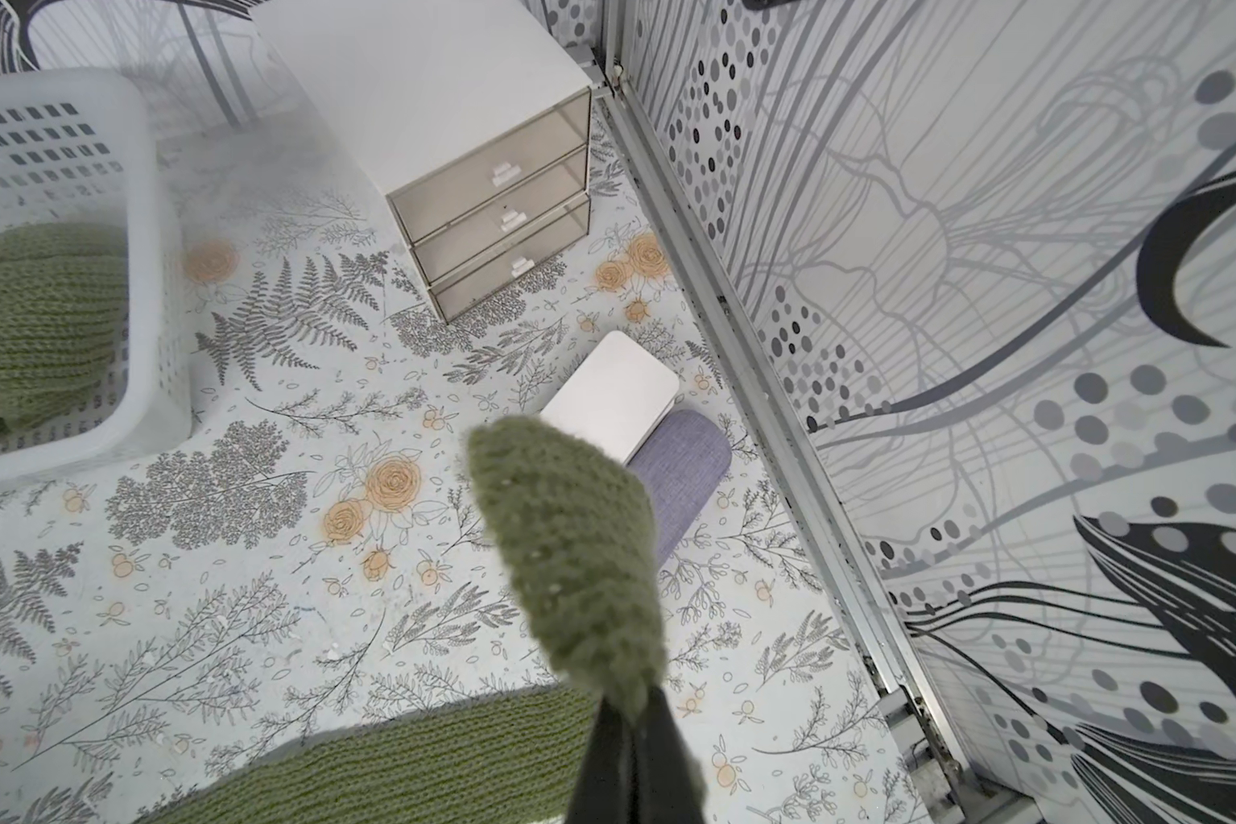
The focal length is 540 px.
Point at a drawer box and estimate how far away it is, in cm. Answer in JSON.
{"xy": [442, 196], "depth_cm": 34.2}
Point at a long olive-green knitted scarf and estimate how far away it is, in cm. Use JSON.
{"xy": [335, 817], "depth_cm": 33.8}
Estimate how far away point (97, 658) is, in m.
0.35
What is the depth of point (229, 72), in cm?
47.4
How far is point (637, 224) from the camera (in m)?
0.50
